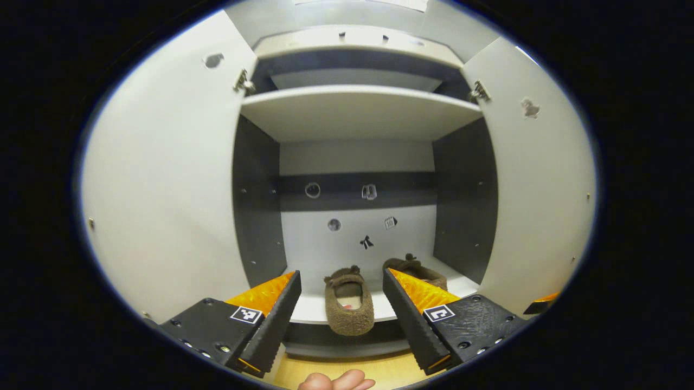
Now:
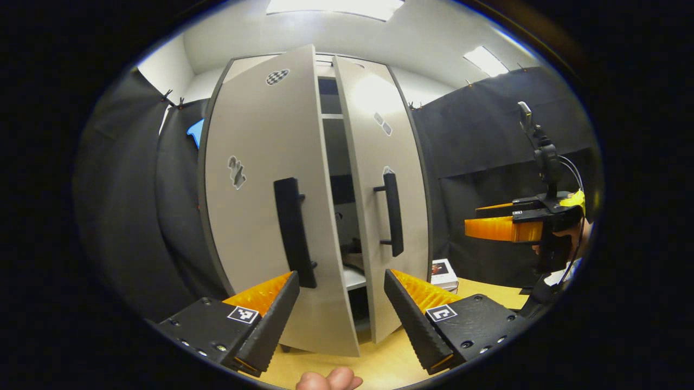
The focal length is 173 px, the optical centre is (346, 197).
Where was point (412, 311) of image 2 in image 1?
on the gripper
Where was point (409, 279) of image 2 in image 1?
on the gripper
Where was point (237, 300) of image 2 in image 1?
on the gripper
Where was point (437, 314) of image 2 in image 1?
on the gripper
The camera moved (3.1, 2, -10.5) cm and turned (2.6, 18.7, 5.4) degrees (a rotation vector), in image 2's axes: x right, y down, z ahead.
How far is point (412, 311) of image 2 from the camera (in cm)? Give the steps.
Match in image 1: it moves with the camera, so can't triangulate
Depth: about 7.7 cm
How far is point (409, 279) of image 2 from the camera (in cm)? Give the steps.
Match in image 1: it moves with the camera, so can't triangulate
Depth: about 11.9 cm
